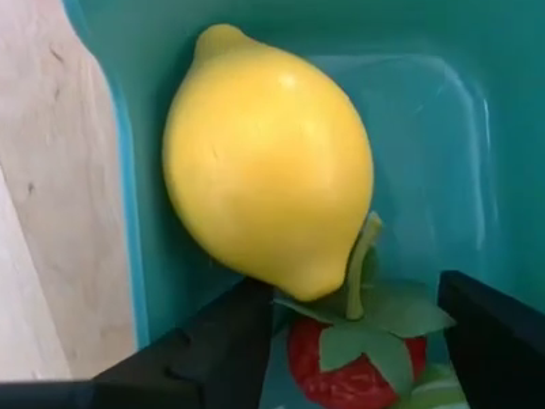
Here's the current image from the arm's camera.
The depth of the surface at x=392, y=292 is 10.5 cm.
The camera sees the surface at x=184, y=326 at a depth of 7.6 cm.
The surface at x=220, y=279 has a depth from the camera of 11.2 cm.
The actual distance between the surface at x=392, y=292 and the surface at x=407, y=349 is close to 1.5 cm.
The camera's distance to the surface at x=503, y=201 is greater than its distance to the surface at x=407, y=349 by 2.1 cm.
The surface at x=287, y=11 and the surface at x=220, y=279 are 6.7 cm apart.
The camera depth at the surface at x=408, y=400 is 10.0 cm.
